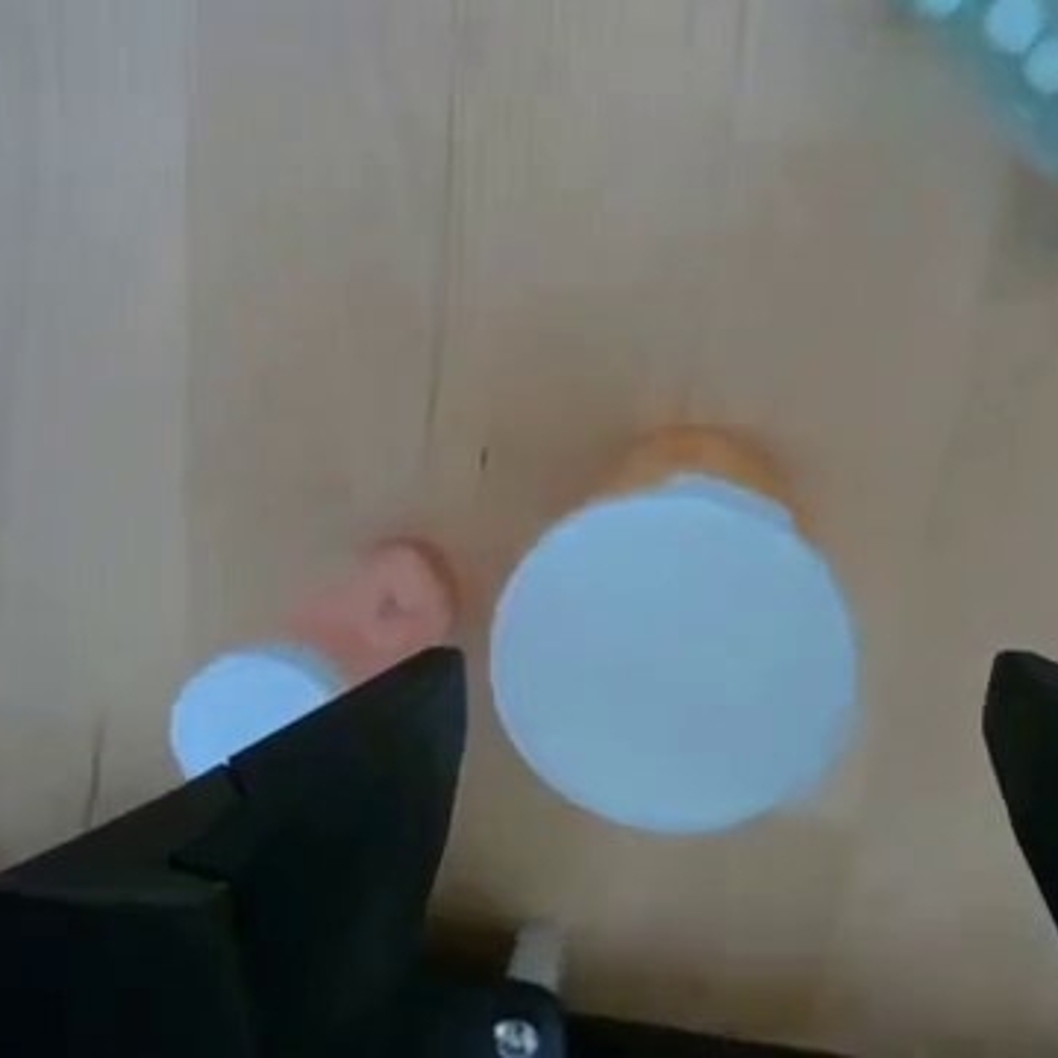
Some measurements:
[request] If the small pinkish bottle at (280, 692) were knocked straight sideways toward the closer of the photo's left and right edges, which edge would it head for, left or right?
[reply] left
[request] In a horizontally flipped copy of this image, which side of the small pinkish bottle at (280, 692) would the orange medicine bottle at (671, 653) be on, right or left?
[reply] left
